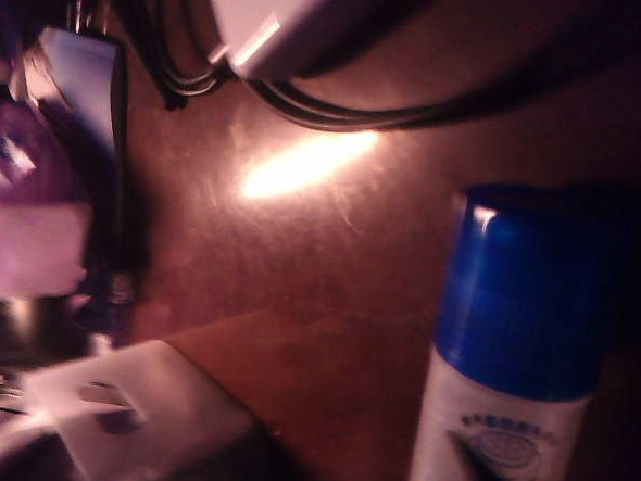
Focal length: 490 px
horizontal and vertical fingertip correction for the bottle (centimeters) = right 6 and up 1
